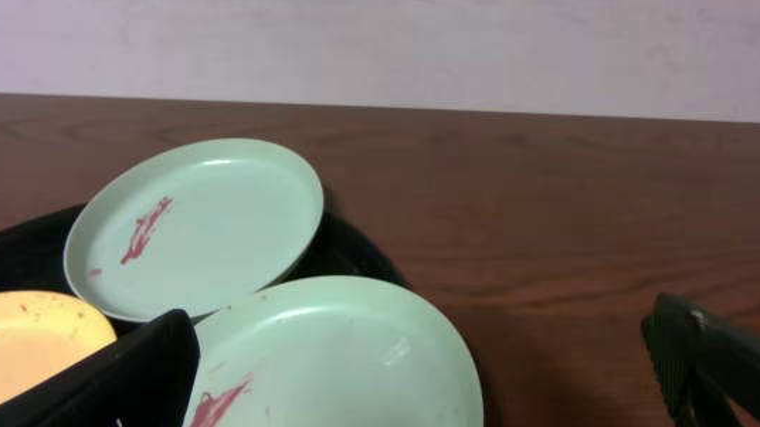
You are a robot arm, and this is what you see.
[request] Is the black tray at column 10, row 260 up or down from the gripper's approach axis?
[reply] down
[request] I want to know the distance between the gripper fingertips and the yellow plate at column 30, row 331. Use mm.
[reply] 309 mm
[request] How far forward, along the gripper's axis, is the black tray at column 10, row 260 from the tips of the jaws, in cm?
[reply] 20.6 cm
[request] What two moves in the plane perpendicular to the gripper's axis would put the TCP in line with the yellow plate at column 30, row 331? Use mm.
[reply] 236 mm left and 137 mm down
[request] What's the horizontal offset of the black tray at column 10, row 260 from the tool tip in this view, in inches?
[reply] 11.7 in left
